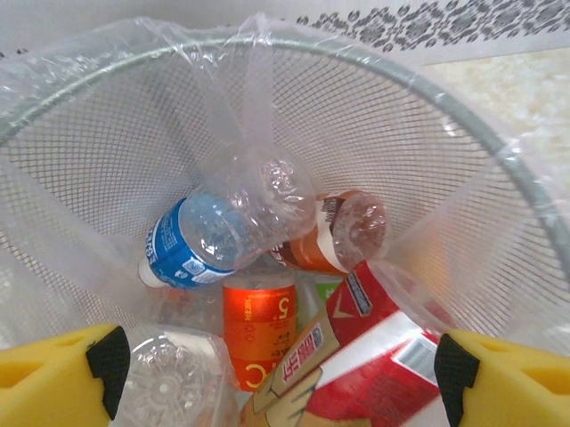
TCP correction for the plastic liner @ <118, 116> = left: 0.08 metres and up: 0.04 metres
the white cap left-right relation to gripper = left
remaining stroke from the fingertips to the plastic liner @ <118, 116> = 0.11 metres
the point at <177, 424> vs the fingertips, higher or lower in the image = lower
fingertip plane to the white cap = 0.14 metres
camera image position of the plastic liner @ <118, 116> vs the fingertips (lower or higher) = higher
